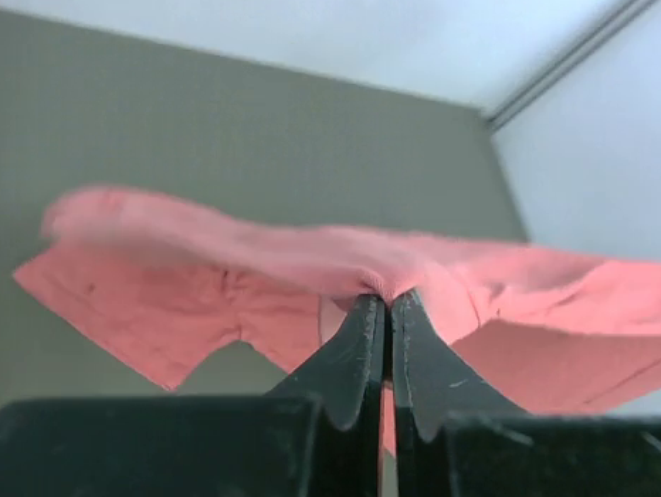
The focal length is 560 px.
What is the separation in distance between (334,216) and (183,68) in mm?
292

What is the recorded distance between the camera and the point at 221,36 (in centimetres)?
79.7

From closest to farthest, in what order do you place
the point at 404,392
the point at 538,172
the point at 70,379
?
the point at 404,392 < the point at 70,379 < the point at 538,172

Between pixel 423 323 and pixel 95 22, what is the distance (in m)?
0.763

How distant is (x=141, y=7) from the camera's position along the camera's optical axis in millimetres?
725

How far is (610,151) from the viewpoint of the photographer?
3.014ft

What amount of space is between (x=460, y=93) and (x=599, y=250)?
1.290ft

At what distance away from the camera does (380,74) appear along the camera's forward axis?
944 mm

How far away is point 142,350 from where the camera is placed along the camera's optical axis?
60.1 cm

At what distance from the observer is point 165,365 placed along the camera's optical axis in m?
0.603

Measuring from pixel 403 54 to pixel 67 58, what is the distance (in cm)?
49.8

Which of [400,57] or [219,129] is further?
[400,57]

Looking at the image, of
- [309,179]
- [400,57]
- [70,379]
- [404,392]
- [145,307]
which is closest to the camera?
[404,392]

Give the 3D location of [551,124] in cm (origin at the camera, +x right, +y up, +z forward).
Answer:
(42.5, 24.0, 102.2)

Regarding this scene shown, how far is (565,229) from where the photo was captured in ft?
3.279

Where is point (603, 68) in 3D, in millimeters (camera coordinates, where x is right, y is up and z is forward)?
(483, 319, 924)

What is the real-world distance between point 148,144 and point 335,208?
0.262 metres

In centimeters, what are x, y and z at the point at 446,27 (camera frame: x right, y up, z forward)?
(18.6, 35.7, 86.6)

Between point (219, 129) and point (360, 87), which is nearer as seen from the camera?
point (219, 129)

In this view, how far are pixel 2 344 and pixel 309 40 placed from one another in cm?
56.7

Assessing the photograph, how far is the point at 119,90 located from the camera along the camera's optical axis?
2.352ft

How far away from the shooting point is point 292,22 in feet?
2.604

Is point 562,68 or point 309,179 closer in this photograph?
point 309,179
